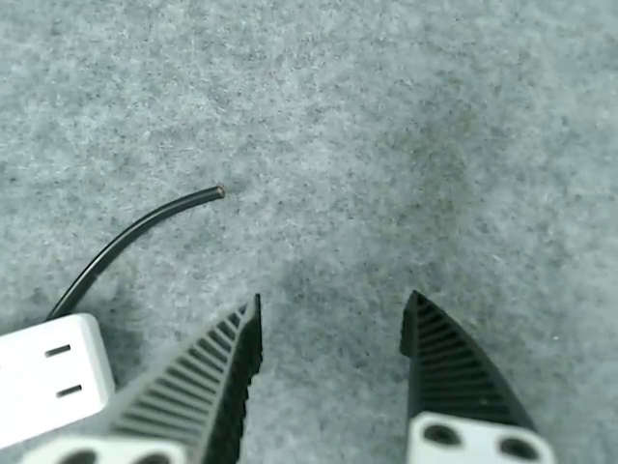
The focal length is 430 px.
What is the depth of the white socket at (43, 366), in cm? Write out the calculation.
Actual size ≈ 2.7 cm
Edges: (31, 326), (61, 426)
Size in pixels = sqrt((61 - 31)^2 + (426 - 326)^2) = 104 px
Depth = focal length * actual size / size in pixels = 430 * 2.7 / 104 = 11.2 cm
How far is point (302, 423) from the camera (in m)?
0.135
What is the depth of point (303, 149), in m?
0.147
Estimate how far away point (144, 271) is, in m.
0.139
